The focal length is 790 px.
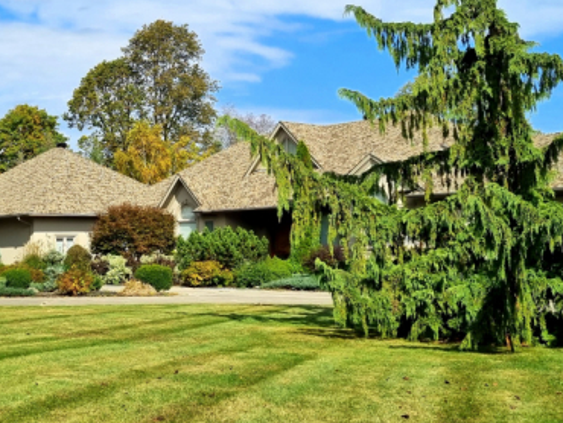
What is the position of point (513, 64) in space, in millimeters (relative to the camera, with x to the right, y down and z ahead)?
(3773, -2448, 13553)

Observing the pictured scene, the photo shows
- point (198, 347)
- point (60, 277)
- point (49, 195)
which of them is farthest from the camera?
point (49, 195)

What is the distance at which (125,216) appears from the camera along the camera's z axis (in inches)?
1303

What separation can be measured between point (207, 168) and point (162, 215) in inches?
300

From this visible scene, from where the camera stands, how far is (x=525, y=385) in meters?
9.97

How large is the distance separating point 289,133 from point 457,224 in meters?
24.3

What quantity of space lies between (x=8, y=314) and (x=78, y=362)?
9.12m

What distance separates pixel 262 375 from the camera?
10130mm

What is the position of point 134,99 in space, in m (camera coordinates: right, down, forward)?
(-11.81, -8.99, 62.16)

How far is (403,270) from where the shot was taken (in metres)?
13.8

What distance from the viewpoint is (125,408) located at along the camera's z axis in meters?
7.85

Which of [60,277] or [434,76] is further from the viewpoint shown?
[60,277]

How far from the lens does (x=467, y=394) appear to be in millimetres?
9225

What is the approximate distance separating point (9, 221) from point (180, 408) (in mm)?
33267

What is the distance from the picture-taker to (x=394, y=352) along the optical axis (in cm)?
1291

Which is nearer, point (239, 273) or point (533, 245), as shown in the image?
point (533, 245)

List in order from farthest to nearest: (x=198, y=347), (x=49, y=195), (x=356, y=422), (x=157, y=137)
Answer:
(x=157, y=137)
(x=49, y=195)
(x=198, y=347)
(x=356, y=422)

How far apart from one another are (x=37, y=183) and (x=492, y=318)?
30.6m

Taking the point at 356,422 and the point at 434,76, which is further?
the point at 434,76

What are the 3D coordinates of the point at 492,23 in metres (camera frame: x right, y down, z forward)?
(3.60, -3.27, 14.10)

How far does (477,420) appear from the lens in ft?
26.0

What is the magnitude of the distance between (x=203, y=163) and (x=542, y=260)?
29504mm

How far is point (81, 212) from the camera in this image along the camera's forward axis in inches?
1479
